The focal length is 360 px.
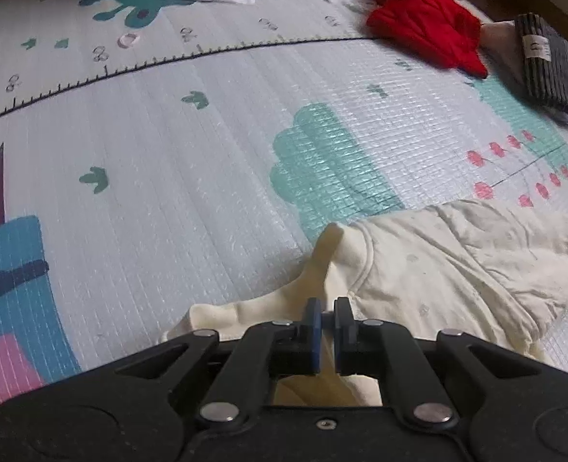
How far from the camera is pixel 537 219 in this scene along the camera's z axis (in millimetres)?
266

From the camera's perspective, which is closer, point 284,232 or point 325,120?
point 284,232

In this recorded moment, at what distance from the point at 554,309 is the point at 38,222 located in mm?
385

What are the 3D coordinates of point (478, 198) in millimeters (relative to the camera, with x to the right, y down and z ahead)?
(186, -32, 310)

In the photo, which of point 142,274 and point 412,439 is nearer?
point 412,439

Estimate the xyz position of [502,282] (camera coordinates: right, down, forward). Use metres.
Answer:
(0.153, 0.037, 0.220)

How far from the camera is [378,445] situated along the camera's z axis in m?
0.052

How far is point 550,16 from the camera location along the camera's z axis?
0.913 meters

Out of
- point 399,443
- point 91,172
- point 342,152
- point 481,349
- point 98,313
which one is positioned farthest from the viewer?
point 342,152

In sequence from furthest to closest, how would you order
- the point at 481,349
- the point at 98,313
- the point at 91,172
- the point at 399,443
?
the point at 91,172 > the point at 98,313 > the point at 481,349 > the point at 399,443

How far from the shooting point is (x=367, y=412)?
61 mm

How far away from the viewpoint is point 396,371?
0.243 feet

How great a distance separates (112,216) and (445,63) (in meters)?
0.446

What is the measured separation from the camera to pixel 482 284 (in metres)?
0.213

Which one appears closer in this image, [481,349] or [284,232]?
[481,349]

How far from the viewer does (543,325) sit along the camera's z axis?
0.664ft

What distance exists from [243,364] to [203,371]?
1.3cm

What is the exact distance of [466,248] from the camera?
237 mm

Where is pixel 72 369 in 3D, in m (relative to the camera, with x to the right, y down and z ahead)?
(-0.127, 0.080, 0.175)

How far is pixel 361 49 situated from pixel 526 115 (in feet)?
0.898

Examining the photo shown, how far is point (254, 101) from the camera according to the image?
310 millimetres

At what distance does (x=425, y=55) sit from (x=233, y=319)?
1.412 ft

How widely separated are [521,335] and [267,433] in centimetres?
21.8
